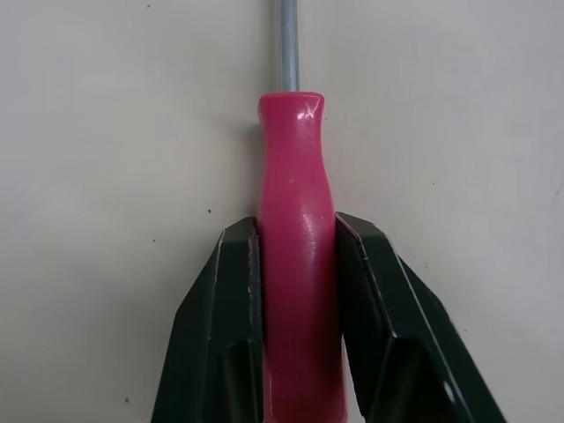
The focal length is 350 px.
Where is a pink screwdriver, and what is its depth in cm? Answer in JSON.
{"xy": [304, 385], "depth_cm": 7.6}
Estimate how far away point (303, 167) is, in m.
0.086
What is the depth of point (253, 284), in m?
0.065
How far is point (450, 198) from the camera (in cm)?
11.7
